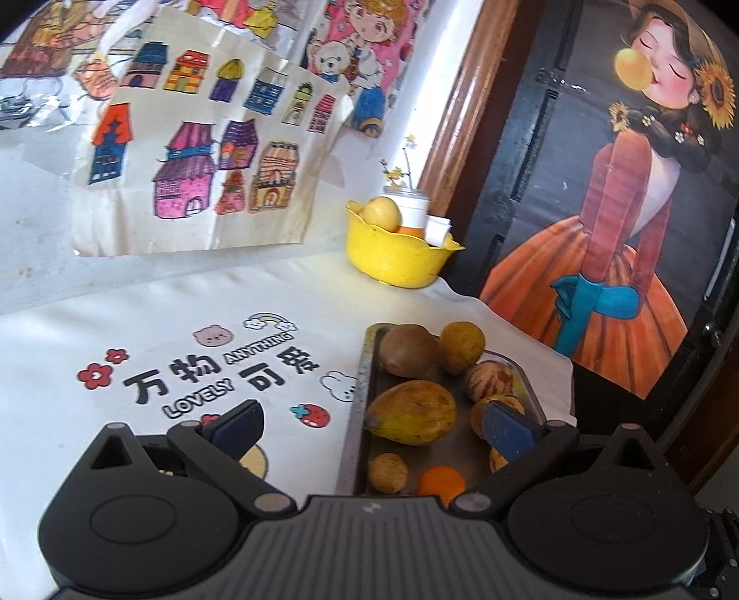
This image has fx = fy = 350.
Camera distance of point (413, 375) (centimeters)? About 33 centimeters from the camera.
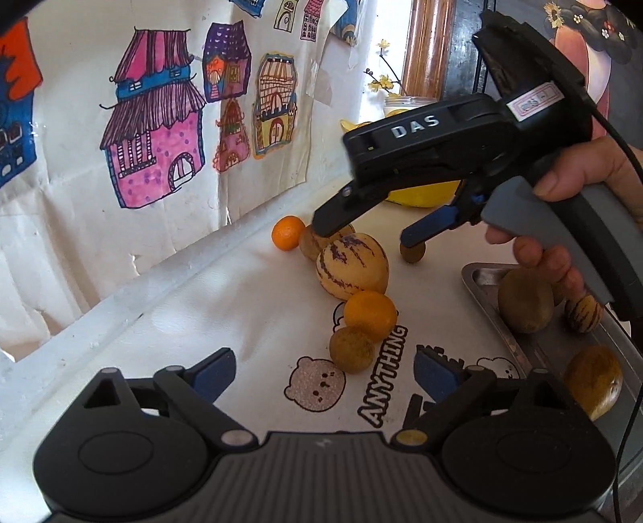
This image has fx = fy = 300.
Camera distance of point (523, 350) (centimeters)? About 20 centimeters from the camera.
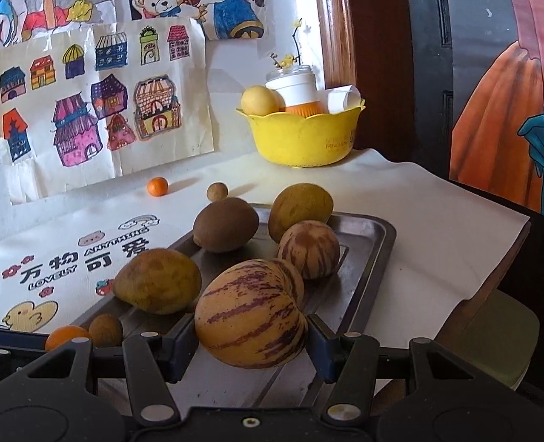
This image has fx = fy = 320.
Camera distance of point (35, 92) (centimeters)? About 35 centimeters from the camera.
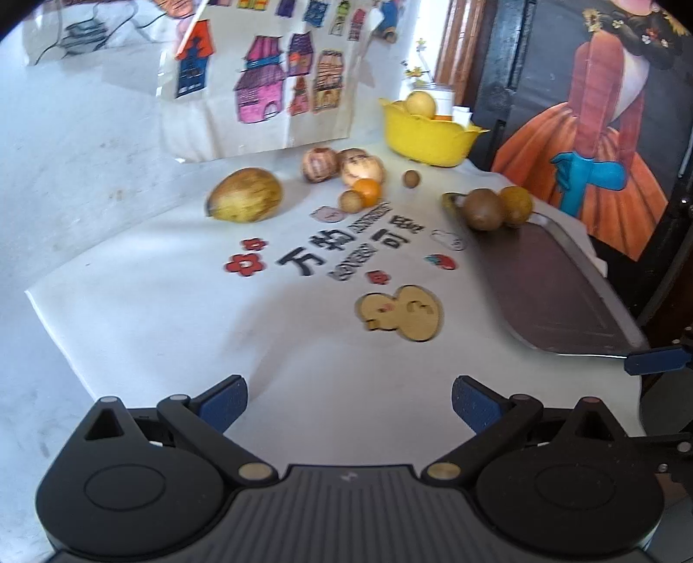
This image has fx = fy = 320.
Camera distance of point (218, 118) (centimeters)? About 28 centimeters from the camera.
